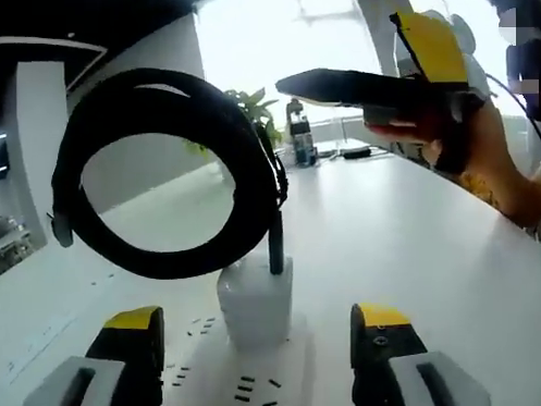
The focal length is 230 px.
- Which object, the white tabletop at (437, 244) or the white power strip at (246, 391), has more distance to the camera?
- the white tabletop
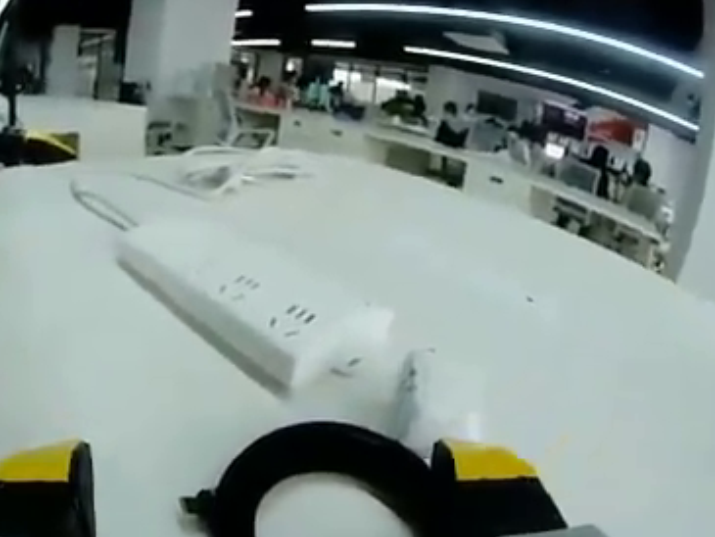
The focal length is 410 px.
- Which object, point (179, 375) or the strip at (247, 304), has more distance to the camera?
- the strip at (247, 304)
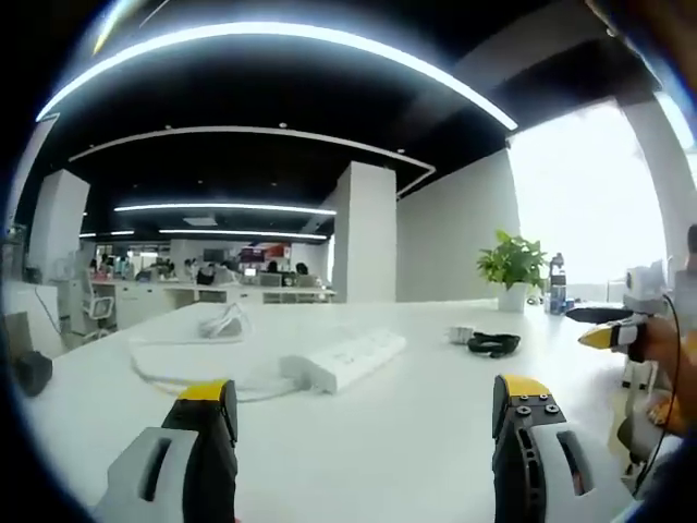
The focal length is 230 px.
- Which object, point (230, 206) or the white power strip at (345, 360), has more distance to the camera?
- point (230, 206)
